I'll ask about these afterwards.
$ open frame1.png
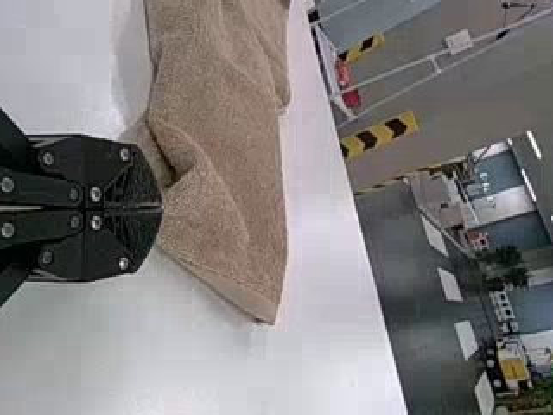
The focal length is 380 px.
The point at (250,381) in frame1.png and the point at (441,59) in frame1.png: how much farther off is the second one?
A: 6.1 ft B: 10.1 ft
A: 6.1 ft
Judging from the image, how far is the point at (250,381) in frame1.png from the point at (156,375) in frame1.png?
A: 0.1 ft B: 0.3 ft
B: 0.3 ft
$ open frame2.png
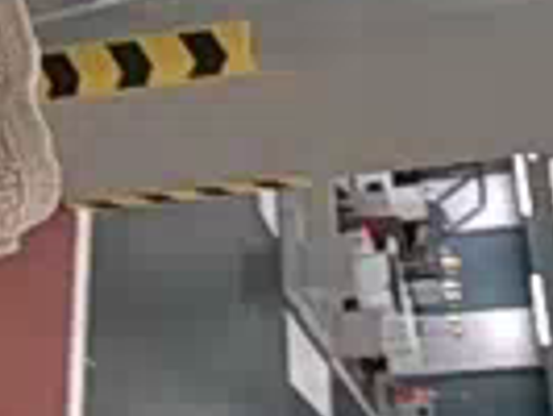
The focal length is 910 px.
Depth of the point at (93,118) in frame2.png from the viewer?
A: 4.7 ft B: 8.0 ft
B: 8.0 ft
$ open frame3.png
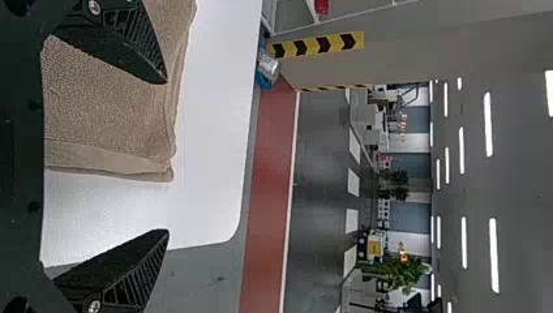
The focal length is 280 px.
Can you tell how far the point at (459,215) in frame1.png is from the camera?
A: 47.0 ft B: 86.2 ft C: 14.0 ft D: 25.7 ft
D: 25.7 ft
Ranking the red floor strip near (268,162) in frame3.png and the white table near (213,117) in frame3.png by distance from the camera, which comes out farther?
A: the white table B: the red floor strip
B: the red floor strip
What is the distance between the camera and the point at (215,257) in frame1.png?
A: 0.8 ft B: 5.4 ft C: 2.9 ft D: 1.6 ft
A: 0.8 ft
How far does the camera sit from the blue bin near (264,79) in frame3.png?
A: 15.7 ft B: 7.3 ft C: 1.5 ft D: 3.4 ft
B: 7.3 ft
